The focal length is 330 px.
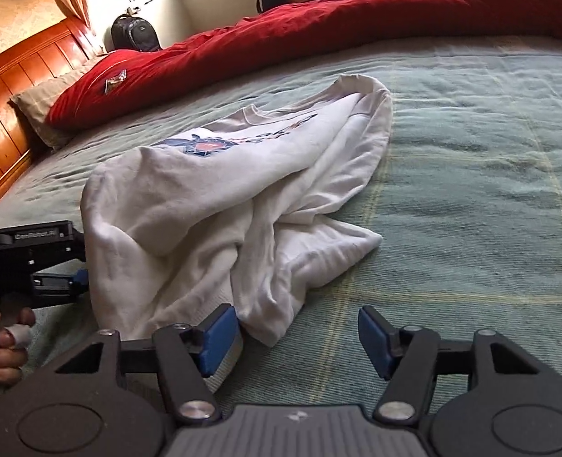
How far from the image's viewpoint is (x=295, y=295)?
0.21 m

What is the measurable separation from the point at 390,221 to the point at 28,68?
178.9cm

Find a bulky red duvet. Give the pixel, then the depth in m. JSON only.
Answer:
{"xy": [355, 17], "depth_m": 0.641}

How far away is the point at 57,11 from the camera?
1.30m

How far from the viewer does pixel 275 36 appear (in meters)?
0.71

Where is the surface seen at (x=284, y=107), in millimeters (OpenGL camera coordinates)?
(5, 183, -498)

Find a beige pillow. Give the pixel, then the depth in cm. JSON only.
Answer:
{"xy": [41, 103], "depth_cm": 114.8}

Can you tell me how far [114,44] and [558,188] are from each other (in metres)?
2.34

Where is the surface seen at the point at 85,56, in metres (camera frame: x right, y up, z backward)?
(-1.101, 0.958, -1.491)

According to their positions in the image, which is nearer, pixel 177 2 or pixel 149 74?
pixel 149 74

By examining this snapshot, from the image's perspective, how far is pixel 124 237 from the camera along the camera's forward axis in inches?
7.46

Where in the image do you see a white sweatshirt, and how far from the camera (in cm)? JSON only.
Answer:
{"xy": [237, 176], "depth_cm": 22.0}

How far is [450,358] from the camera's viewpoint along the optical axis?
8.3 cm

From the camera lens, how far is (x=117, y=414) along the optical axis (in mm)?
52

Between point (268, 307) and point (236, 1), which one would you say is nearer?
point (268, 307)

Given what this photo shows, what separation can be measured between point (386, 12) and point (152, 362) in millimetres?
782

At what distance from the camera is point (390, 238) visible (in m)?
0.24

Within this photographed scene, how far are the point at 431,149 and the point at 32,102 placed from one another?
156.4cm

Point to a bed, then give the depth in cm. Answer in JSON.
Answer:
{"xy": [491, 158], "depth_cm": 27.4}

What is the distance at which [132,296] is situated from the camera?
184mm

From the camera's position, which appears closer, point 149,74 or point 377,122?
point 377,122

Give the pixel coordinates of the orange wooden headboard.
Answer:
(1,94)
